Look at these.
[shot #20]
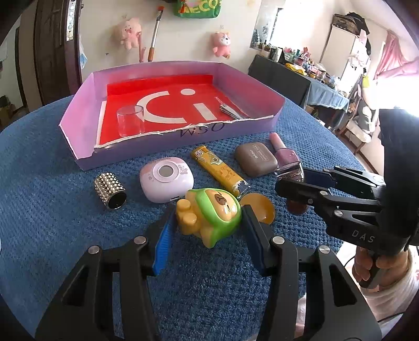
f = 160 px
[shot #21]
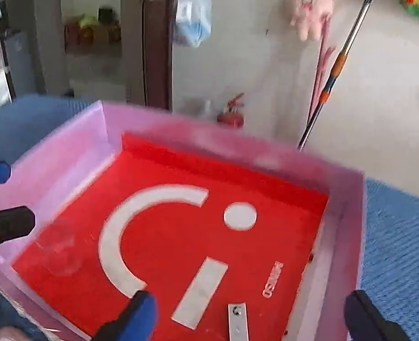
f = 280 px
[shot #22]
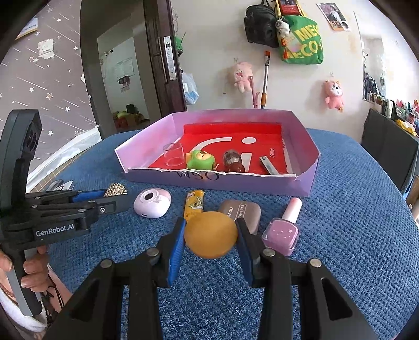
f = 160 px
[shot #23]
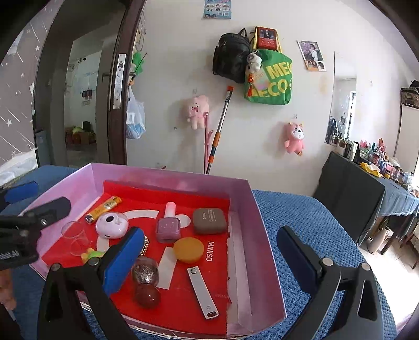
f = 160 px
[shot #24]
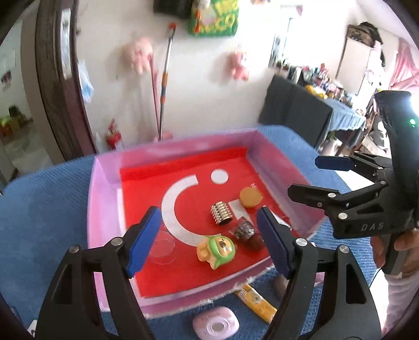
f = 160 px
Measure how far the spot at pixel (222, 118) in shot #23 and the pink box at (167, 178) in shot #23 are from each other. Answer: about 0.847 metres
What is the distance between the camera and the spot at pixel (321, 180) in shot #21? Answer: about 0.248 metres
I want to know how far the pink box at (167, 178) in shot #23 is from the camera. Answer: about 0.263 metres
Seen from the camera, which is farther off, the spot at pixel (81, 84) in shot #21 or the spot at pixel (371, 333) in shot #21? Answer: the spot at pixel (81, 84) in shot #21
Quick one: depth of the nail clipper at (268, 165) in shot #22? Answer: about 0.241 metres
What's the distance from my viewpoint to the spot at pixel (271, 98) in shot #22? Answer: about 1.033 metres
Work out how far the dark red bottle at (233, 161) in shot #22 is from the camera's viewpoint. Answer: about 0.243 metres
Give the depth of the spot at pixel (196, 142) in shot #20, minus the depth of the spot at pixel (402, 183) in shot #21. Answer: -0.866 metres
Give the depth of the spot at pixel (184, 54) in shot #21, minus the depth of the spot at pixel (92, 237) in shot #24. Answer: 1.170 metres
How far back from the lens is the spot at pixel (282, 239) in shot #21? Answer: about 0.243 metres
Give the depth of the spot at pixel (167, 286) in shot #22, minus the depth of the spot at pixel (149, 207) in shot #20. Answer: -0.080 metres
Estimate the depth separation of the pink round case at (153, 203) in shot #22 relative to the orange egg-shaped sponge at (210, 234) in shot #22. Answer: about 0.084 metres
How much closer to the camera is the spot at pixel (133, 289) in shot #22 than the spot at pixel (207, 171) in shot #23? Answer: 1.007 metres
